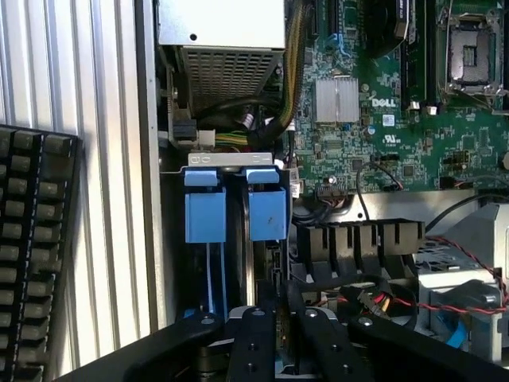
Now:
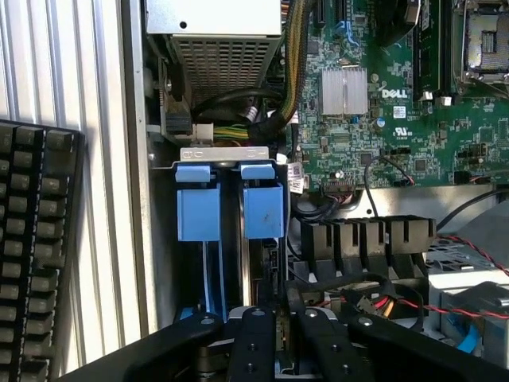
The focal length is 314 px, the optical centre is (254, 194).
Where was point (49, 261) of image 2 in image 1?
[45, 265]
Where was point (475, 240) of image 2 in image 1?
[461, 242]
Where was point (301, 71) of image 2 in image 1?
[299, 80]
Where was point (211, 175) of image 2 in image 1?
[217, 179]
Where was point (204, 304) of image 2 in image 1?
[207, 304]
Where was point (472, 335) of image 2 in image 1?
[460, 331]
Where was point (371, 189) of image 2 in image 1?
[363, 194]
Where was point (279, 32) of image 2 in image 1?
[283, 45]
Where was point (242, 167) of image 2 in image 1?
[248, 172]
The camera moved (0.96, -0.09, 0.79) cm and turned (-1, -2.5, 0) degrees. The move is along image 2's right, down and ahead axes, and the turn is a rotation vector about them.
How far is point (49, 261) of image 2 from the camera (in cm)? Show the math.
Match in image 1: (45, 265)
Lens distortion: small
With the camera's turn undone = (45, 265) rotated by (1, 2.5, 0) degrees = (65, 257)
Disparity in x = 65 - 49 = 16 px
Pixels from centre = 65 - 254 = -189 px
Depth = (focal length × move right - pixels from centre × move ahead) / disparity = (314 × 0.96 - (-189) × 0.79) / 16 = (301.44 - (-149.31)) / 16 = 450.75 / 16 = 28.2 cm
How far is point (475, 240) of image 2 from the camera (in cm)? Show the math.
Match in image 1: (461, 242)
Lens distortion: small
With the camera's turn undone = (461, 242) rotated by (1, 2.5, 0) degrees = (481, 238)
Disparity in x = 481 - 475 = 6 px, too small to triangulate
Depth ≈ 27.6 cm
